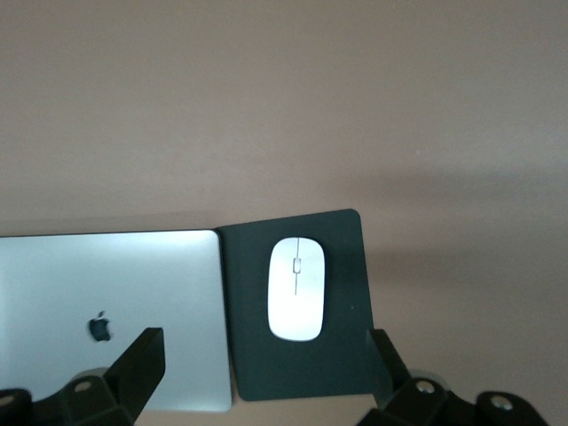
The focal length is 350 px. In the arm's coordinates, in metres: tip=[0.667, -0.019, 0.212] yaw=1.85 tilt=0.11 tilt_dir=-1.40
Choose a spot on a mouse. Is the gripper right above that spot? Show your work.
Mouse: at (296, 270)
Where the gripper would land: (297, 262)
Gap right in the picture ≈ 0.000 m
Gap up in the picture ≈ -0.008 m
Picture right, in the arm's axes = (cos(yaw), sin(yaw)) = (cos(1.85), sin(1.85)) = (-0.276, 0.961)
Picture up, in the arm's axes = (-sin(yaw), cos(yaw)) = (-0.961, -0.276)
Move = gap right × picture right + gap up × picture up = 0.000 × (-0.276, 0.961) + (-0.008) × (-0.961, -0.276) = (0.008, 0.002) m
New position = tip + move = (0.667, -0.019) + (0.008, 0.002) = (0.675, -0.017) m
Length of the move = √(0.008² + 0.002²) = 0.008 m
Lined up (within 0.02 m)? 0.008 < 0.02, so yes
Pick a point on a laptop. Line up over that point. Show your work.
Laptop: at (82, 295)
Where the gripper would land: (297, 262)
Gap right in the picture ≈ -0.249 m
Gap up in the picture ≈ -0.040 m
Picture right, in the arm's axes = (cos(yaw), sin(yaw)) = (cos(1.85), sin(1.85)) = (-0.276, 0.961)
Picture up, in the arm's axes = (-sin(yaw), cos(yaw)) = (-0.961, -0.276)
Move = gap right × picture right + gap up × picture up = -0.249 × (-0.276, 0.961) + (-0.040) × (-0.961, -0.276) = (0.107, -0.228) m
New position = tip + move = (0.667, -0.019) + (0.107, -0.228) = (0.774, -0.247) m
Length of the move = √(0.107² + (-0.228)²) = 0.252 m
Lined up before the move (within 0.02 m)? 0.252 ≥ 0.02, so no
